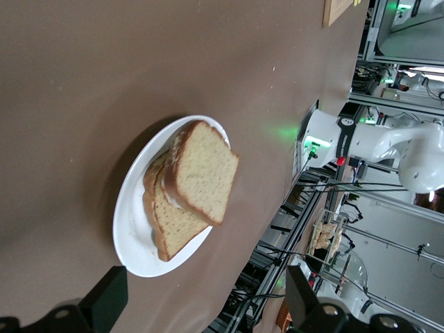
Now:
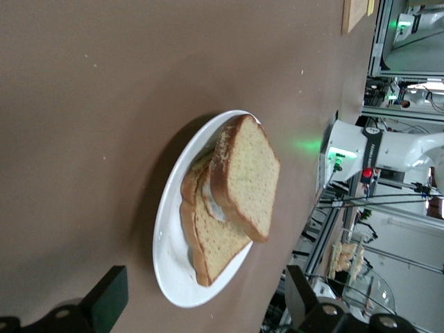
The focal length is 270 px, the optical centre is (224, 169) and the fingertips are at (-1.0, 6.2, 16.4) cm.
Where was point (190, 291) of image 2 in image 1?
[151, 264]
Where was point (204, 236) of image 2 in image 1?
[163, 221]
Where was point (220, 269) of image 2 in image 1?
[179, 247]
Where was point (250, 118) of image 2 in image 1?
[202, 123]
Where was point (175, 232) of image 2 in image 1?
[139, 217]
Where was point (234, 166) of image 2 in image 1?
[185, 166]
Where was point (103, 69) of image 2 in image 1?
[67, 90]
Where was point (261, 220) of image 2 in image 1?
[215, 209]
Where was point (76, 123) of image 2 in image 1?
[45, 135]
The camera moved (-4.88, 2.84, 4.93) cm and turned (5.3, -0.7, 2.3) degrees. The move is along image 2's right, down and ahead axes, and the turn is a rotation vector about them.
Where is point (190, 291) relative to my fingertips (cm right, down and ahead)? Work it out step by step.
Same point in image 1: (151, 264)
Lens distortion: small
Without the rotation = (151, 264) rotated by (-5.3, 0.7, -2.3) degrees = (156, 296)
Shift in x = 156 - 190 = -34 px
Pixels from centre = 156 - 224 = -68 px
Depth = (focal length × move right - pixels from centre × move ahead) / shift = (270 × (-4.88) - (-68) × 4.93) / (-34) = (-1317.6 - (-335.24)) / (-34) = -982.36 / (-34) = 28.9 cm
Right of the camera = (x - centre x) × depth / focal length = (190 - 224) × 28.9 / 270 = -3.6 cm
Down from the camera = (y - centre y) × depth / focal length = (291 - 169) × 28.9 / 270 = 13.1 cm
From the fingertips = (right, down, depth) - fingertips = (-3.6, 13.1, 28.9) - (-1.0, 6.2, 16.4) = (-2.6, 6.9, 12.5) cm
Would the fingertips close on that exact spot? no
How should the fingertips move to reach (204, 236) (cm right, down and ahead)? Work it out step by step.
Same point in image 1: (163, 221)
Lens distortion: small
Without the rotation = (163, 221) rotated by (-5.3, 0.7, -2.3) degrees = (168, 250)
Shift in x = 168 - 204 = -36 px
Pixels from centre = 168 - 224 = -56 px
Depth = (focal length × move right - pixels from centre × move ahead) / shift = (270 × (-4.88) - (-56) × 4.93) / (-36) = (-1317.6 - (-276.08)) / (-36) = -1041.52 / (-36) = 28.9 cm
Right of the camera = (x - centre x) × depth / focal length = (204 - 224) × 28.9 / 270 = -2.1 cm
Down from the camera = (y - centre y) × depth / focal length = (236 - 169) × 28.9 / 270 = 7.2 cm
From the fingertips = (right, down, depth) - fingertips = (-2.1, 7.2, 28.9) - (-1.0, 6.2, 16.4) = (-1.1, 1.0, 12.5) cm
Would the fingertips close on that exact spot? no
